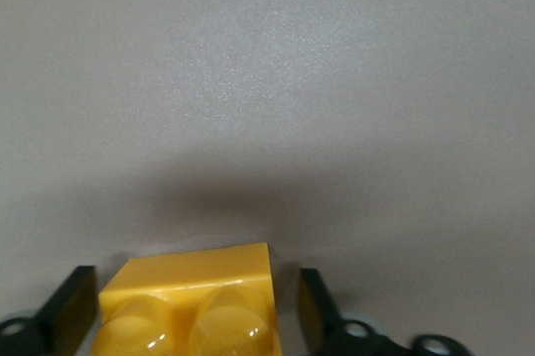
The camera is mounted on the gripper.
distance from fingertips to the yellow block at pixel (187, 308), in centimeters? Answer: 3.1 centimeters
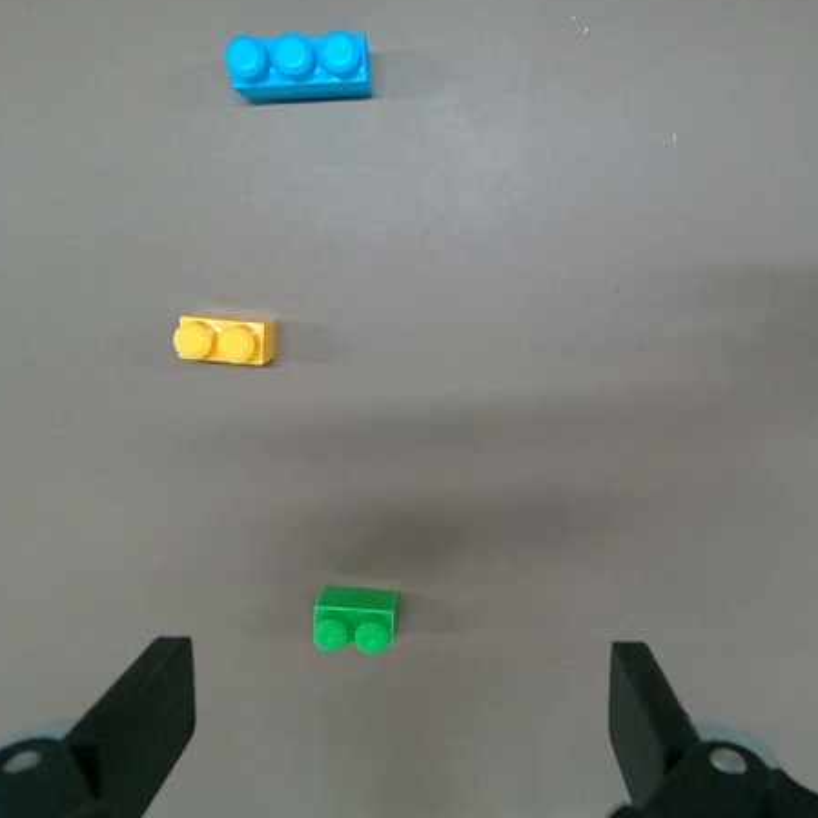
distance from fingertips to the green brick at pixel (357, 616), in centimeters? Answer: 41.7 centimeters
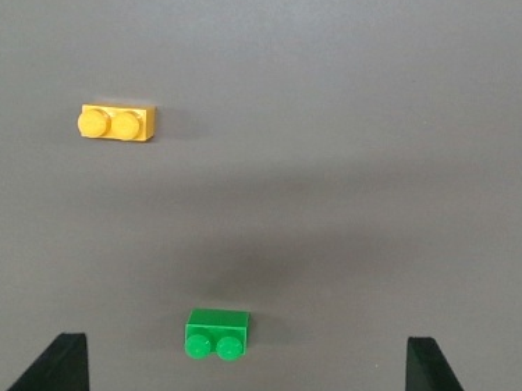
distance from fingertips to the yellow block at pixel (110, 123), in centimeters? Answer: 39.4 centimeters
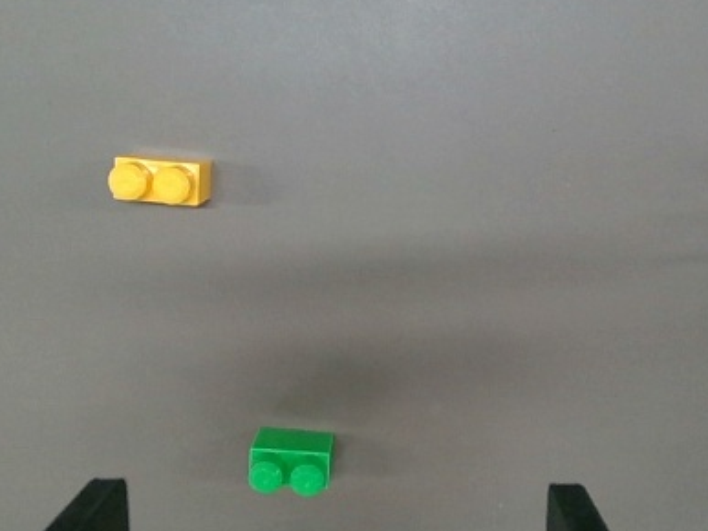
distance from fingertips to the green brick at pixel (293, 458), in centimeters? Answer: 41.7 centimeters
